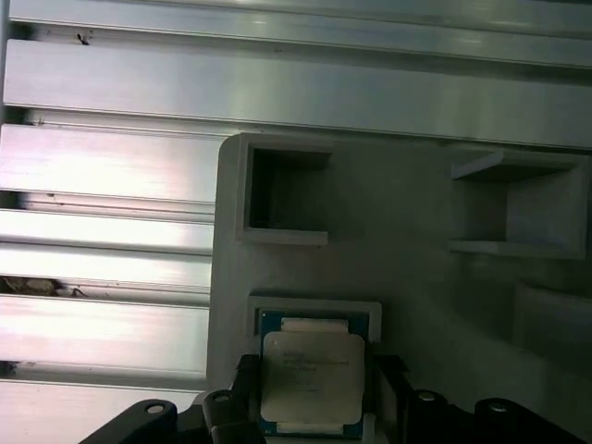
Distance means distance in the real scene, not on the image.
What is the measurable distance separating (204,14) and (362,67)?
0.079 meters

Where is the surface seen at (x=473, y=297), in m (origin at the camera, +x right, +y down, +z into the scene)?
(0.083, 0.032, 0.169)

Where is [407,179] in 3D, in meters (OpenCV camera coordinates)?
(0.052, -0.022, 0.167)

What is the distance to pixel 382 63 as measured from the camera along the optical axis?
175 mm

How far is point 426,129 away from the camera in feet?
0.572

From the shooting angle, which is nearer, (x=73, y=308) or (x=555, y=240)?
(x=555, y=240)

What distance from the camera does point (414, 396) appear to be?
0.367 ft

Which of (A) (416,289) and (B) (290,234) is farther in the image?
(A) (416,289)

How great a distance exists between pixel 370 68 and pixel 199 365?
16.2 cm

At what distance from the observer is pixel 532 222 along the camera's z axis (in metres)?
0.151

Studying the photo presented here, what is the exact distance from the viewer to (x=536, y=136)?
176 mm

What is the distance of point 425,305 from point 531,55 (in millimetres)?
131

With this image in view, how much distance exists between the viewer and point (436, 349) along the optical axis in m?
0.168

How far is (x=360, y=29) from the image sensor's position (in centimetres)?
17.4

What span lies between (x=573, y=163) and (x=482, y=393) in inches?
4.27

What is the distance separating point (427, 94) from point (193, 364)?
16.9 centimetres

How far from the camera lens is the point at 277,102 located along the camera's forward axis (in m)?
0.173

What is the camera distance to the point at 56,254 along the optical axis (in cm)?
17.1

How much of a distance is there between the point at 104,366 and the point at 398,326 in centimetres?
13.9

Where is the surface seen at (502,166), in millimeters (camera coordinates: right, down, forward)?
(79, -23, 139)
